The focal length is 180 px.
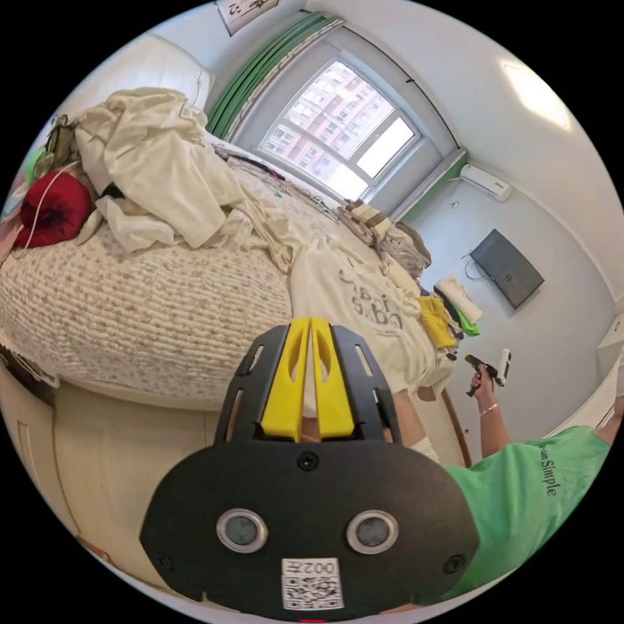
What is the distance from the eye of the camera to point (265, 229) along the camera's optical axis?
424 mm

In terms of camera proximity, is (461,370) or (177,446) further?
(461,370)

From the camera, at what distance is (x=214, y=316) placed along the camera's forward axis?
0.265m

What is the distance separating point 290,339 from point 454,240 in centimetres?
370.3

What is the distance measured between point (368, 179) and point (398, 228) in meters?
2.109

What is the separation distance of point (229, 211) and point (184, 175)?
0.464ft

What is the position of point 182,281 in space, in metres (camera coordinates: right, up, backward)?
(-0.210, 0.058, -0.244)

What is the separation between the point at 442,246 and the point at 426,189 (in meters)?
1.174

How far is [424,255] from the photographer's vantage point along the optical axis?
1.197m

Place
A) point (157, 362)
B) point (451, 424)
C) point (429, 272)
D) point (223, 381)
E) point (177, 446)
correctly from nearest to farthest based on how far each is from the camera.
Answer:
point (157, 362) → point (223, 381) → point (177, 446) → point (451, 424) → point (429, 272)

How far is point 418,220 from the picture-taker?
10.354 feet

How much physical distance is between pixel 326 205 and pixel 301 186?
0.341m

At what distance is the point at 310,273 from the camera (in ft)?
1.558

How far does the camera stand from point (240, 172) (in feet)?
2.596

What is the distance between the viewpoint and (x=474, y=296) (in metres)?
2.116

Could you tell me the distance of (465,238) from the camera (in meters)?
2.337

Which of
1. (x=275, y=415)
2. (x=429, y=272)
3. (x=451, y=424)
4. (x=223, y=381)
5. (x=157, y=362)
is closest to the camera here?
(x=275, y=415)

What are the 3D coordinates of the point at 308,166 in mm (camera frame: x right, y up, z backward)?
(-100, 2228, -2163)

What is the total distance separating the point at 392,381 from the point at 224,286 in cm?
54.8

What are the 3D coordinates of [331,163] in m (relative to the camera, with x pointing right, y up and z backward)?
(0.240, 2.321, -2.176)

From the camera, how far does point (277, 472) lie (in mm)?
42

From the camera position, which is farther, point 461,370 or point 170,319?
point 461,370

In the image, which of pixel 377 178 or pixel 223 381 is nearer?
pixel 223 381
